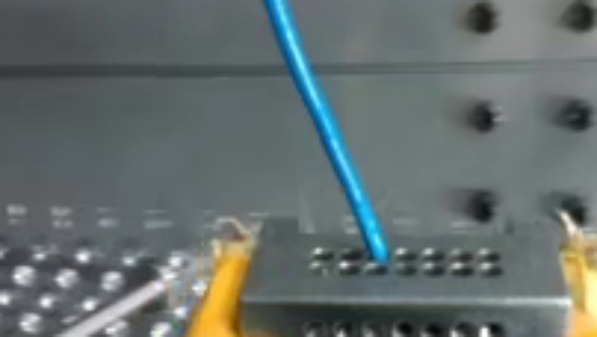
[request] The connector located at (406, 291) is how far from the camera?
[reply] ~12.2 cm
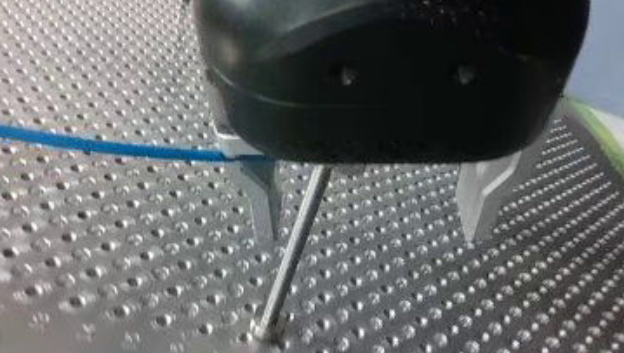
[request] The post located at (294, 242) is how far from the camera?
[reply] ~23.6 cm
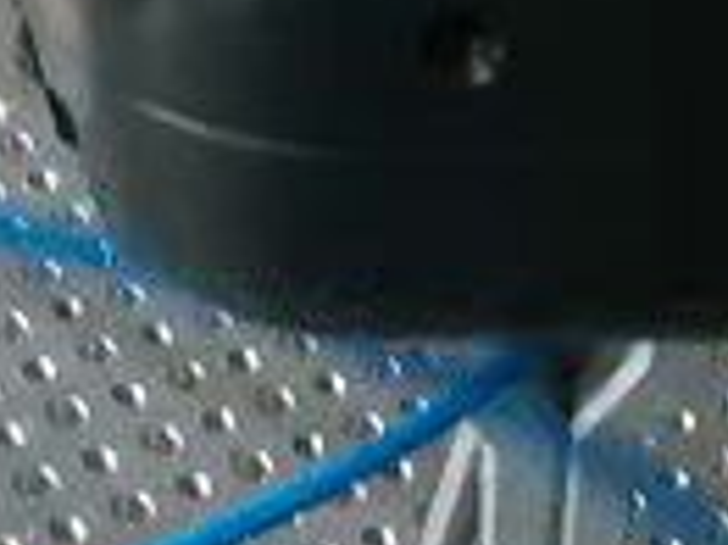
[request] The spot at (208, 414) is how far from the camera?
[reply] ~36.1 cm
